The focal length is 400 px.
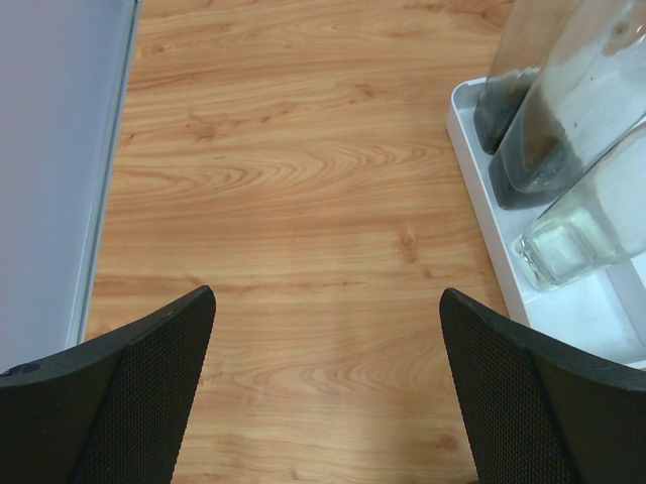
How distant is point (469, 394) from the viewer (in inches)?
4.65

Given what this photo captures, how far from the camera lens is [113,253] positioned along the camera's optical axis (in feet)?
1.349

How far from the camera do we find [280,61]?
1.486 feet

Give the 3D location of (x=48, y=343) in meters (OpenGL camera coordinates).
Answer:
(-0.302, -0.106, -0.419)

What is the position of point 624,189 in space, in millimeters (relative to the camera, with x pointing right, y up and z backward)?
(148, 28, -196)

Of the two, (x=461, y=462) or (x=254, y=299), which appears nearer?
(x=461, y=462)

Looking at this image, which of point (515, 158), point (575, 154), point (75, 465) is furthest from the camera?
point (515, 158)

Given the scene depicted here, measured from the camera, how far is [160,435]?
103 mm

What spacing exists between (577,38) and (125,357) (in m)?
0.259

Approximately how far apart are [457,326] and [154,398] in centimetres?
9.3

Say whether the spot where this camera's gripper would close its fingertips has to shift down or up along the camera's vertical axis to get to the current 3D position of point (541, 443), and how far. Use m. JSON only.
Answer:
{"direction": "down", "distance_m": 0.020}

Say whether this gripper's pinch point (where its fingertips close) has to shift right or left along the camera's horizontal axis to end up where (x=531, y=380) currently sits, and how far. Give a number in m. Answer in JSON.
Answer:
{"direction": "right", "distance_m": 0.044}

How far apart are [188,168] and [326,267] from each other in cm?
19.2

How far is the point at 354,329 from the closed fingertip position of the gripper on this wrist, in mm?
215

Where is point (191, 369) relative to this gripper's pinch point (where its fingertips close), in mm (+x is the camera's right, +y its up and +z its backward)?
(-43, -19, 24)

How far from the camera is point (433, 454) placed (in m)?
0.318

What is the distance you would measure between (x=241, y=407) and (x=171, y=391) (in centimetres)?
26.4

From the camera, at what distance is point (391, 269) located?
0.367m

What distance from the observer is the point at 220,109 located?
1.460ft

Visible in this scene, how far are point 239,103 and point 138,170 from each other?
0.136 metres

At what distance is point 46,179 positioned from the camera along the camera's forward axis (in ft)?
1.392

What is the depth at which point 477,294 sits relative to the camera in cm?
34.9

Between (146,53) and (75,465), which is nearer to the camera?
(75,465)

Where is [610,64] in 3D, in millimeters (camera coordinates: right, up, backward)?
(144, 93, -199)

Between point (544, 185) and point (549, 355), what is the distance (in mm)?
275

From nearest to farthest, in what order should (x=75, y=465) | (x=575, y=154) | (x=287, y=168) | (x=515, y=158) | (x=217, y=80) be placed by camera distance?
1. (x=75, y=465)
2. (x=575, y=154)
3. (x=515, y=158)
4. (x=287, y=168)
5. (x=217, y=80)

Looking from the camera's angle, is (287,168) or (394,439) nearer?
(394,439)
